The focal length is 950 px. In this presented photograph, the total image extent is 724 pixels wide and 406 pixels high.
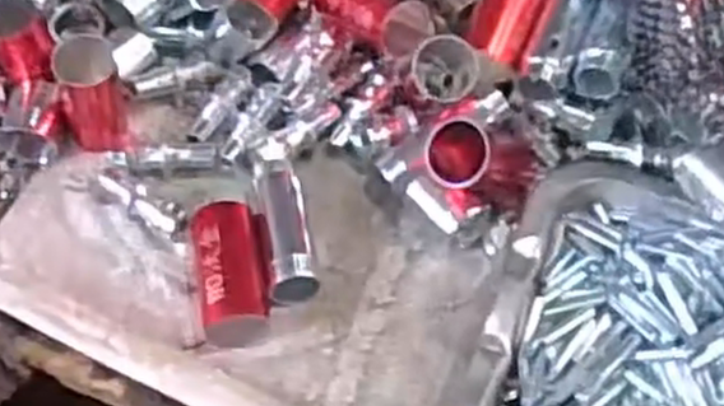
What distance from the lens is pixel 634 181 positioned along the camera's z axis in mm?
448

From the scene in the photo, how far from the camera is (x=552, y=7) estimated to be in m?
0.47

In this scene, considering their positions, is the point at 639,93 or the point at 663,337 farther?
the point at 639,93

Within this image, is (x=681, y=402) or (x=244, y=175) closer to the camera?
(x=681, y=402)

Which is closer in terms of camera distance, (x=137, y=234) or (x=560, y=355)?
(x=560, y=355)

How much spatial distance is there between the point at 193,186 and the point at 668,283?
0.22 meters

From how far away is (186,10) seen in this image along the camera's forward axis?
1.649 ft

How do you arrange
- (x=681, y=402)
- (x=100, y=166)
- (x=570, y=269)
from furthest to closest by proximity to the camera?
(x=100, y=166) > (x=570, y=269) > (x=681, y=402)

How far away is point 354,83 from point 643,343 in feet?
0.64

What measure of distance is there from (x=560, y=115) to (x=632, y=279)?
96 mm

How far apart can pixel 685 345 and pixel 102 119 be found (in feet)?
0.93

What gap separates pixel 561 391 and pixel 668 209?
0.10 m

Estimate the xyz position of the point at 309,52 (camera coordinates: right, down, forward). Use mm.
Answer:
(-27, -77, 484)

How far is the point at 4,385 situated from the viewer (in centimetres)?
40.9

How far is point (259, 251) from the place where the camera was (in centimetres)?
43.2

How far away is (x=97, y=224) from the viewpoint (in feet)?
1.50

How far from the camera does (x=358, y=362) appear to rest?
0.42 meters

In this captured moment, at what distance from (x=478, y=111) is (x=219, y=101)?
0.13m

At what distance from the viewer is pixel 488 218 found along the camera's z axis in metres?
0.45

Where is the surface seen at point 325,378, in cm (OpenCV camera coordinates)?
(-1.6, 7.5, 41.3)

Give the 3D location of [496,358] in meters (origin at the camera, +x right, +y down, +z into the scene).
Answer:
(0.054, 0.063, 0.391)

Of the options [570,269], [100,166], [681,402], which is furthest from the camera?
[100,166]

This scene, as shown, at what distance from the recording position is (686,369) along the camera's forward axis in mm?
387
